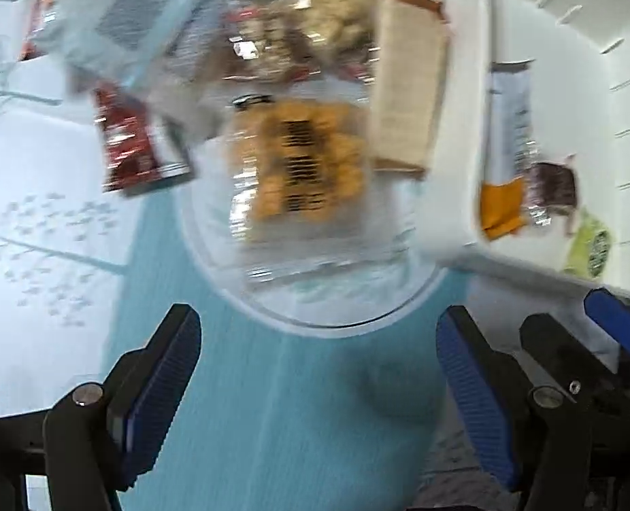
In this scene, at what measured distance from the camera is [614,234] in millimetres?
342

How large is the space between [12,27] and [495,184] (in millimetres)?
402

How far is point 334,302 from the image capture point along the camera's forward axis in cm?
28.0

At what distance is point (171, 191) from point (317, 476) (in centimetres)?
21.9

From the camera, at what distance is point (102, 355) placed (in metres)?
0.241

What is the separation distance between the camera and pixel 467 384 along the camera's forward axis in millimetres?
92

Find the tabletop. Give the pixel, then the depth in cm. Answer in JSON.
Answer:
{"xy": [262, 458], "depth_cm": 25.9}

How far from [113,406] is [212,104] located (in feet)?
0.673

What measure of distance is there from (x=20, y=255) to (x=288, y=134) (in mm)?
198

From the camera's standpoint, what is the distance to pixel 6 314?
0.227 metres

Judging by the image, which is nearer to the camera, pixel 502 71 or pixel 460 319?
pixel 460 319

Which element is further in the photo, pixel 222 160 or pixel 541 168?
pixel 541 168

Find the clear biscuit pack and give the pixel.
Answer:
(299, 172)

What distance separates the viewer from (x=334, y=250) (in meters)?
0.249

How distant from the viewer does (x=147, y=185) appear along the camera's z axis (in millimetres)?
258

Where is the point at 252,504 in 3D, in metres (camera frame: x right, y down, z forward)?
(-0.042, 0.175, 0.254)

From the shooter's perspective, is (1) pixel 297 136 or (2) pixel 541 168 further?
(2) pixel 541 168

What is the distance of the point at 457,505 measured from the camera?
0.283 metres

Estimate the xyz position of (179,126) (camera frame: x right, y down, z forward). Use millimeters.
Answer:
(-92, -85, 263)
